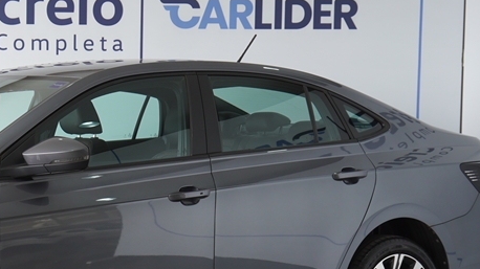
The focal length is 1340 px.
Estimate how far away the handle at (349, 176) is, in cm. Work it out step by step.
Edges: (333, 173), (363, 178)
Real span ≈ 14.0 cm
Span in the image = √((363 - 333)² + (178 - 173)²) = 30 px
Distance = focal length · real span / span in the image = 1340 · 14.0 / 30 = 625.3 cm
